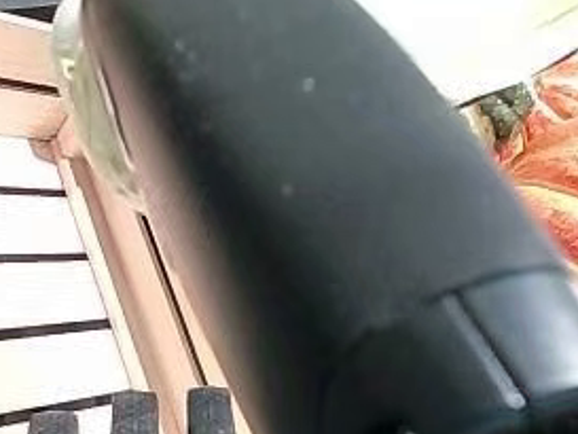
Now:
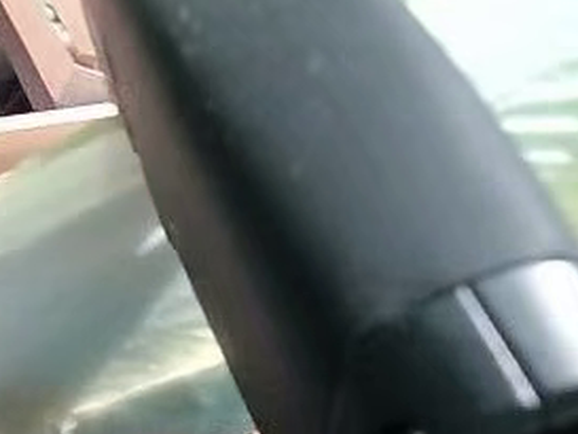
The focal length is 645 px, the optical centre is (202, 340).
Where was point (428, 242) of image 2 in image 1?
moved
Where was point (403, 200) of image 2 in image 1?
moved
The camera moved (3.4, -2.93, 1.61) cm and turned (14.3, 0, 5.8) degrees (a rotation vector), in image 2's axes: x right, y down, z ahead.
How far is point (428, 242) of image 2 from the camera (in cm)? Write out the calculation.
In image 1: it moved, so can't triangulate
Depth by eye: about 5.7 cm
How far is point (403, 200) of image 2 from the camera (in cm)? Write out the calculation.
In image 1: it moved, so can't triangulate
Depth by eye: about 5.9 cm
